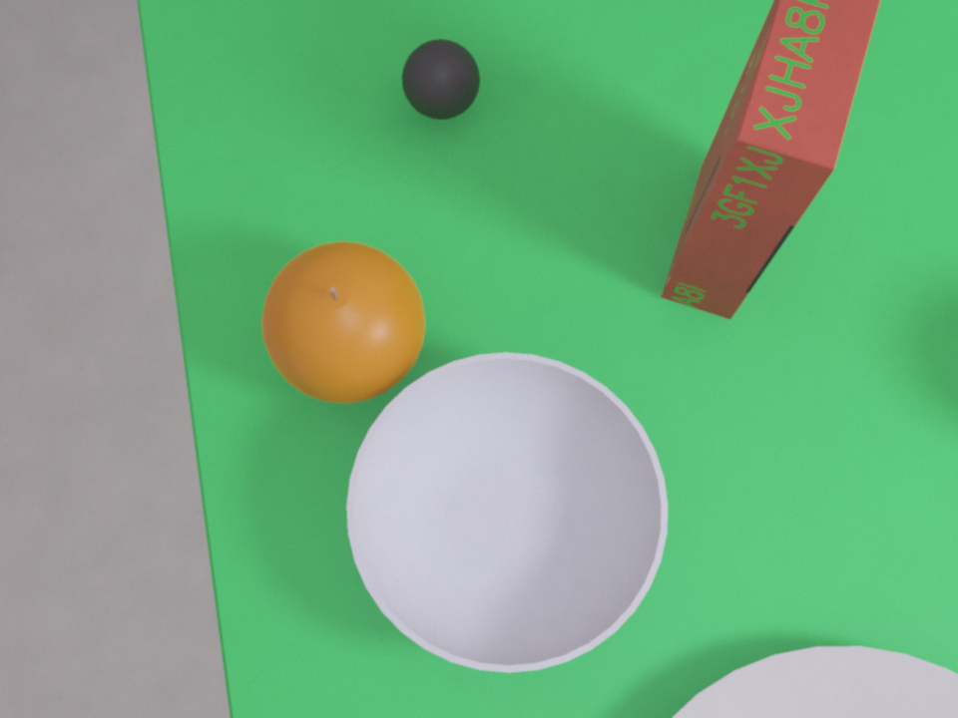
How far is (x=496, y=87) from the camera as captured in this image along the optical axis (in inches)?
25.10

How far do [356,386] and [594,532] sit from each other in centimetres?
13.8

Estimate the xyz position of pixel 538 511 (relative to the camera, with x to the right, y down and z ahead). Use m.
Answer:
(0.030, 0.076, 0.564)

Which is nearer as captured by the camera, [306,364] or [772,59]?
[772,59]

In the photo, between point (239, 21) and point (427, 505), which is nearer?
point (427, 505)

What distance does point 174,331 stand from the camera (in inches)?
53.86

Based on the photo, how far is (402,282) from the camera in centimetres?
53.9

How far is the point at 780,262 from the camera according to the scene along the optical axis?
608mm

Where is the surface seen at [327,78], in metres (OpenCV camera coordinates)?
(-0.086, -0.160, 0.638)

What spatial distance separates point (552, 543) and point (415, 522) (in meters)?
0.069

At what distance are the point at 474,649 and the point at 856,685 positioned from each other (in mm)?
181

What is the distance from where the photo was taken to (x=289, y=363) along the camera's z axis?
531 mm

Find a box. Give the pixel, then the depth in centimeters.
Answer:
(770, 150), 42.9 centimeters

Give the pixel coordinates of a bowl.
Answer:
(507, 512)

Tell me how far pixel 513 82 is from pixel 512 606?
29.3 cm

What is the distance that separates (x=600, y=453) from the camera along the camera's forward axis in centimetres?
55.9

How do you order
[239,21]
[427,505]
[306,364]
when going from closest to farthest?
[306,364], [427,505], [239,21]

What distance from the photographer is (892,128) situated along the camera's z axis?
632 millimetres

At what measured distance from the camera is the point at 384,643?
1.800ft
